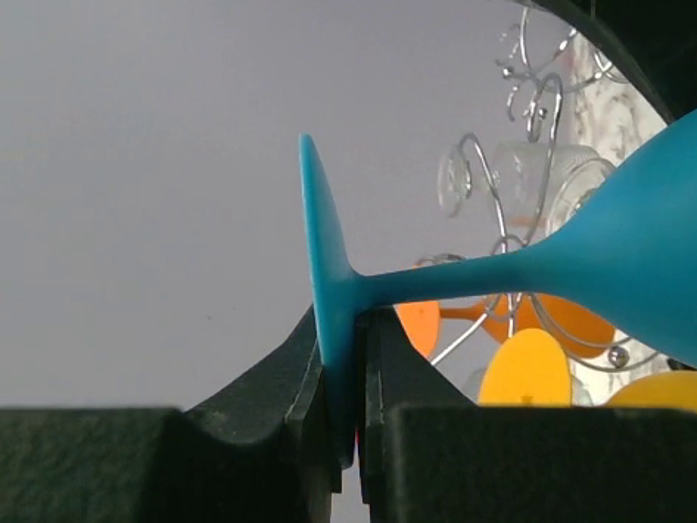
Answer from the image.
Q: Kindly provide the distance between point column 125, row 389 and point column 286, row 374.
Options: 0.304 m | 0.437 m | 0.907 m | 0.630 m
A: 0.630 m
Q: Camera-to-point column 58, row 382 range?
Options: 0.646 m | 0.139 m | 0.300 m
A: 0.646 m
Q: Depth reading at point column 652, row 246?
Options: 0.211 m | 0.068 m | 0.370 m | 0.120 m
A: 0.120 m
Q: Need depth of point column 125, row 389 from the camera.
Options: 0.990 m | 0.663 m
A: 0.663 m
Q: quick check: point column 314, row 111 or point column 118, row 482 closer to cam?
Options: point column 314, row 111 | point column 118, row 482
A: point column 118, row 482
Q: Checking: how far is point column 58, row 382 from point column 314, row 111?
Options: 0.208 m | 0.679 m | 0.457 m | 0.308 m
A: 0.457 m
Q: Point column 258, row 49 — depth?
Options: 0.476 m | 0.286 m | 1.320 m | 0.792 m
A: 0.792 m
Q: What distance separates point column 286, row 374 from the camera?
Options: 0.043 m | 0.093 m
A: 0.093 m
